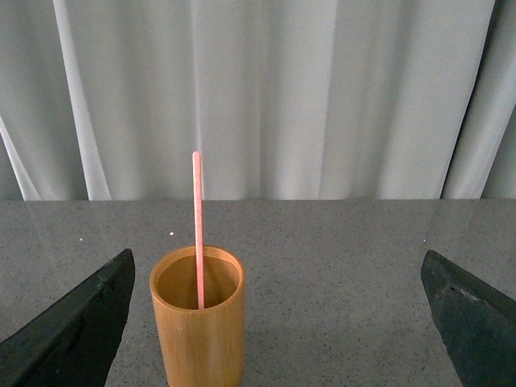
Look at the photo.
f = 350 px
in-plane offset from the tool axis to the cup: left: 4.1 centimetres, then down: 18.3 centimetres
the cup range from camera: 28.1 centimetres
